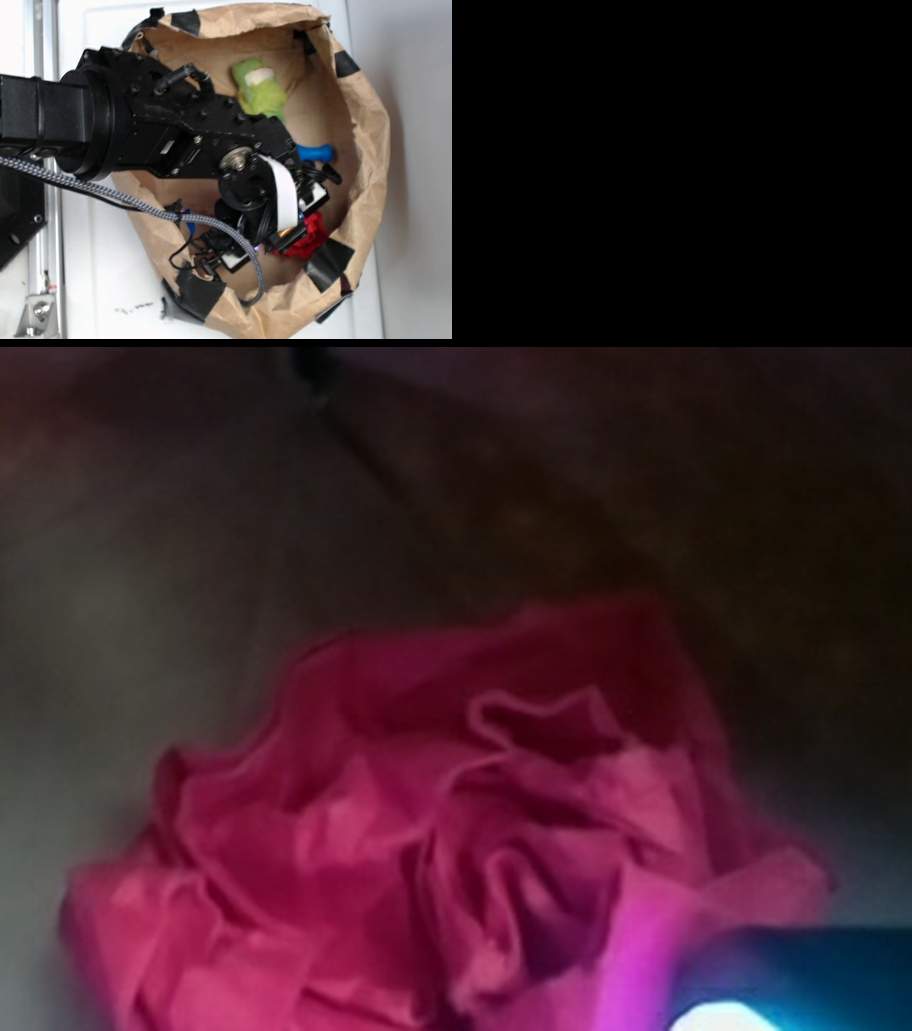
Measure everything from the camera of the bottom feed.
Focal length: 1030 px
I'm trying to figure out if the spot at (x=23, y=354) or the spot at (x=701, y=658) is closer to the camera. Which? the spot at (x=23, y=354)
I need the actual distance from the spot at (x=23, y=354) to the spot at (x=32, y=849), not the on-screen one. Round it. 5 cm
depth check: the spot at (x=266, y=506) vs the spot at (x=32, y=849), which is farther the spot at (x=266, y=506)
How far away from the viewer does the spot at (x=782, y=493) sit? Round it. 10 cm
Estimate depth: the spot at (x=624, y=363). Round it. 10 cm
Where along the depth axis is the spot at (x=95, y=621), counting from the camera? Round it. 11 cm
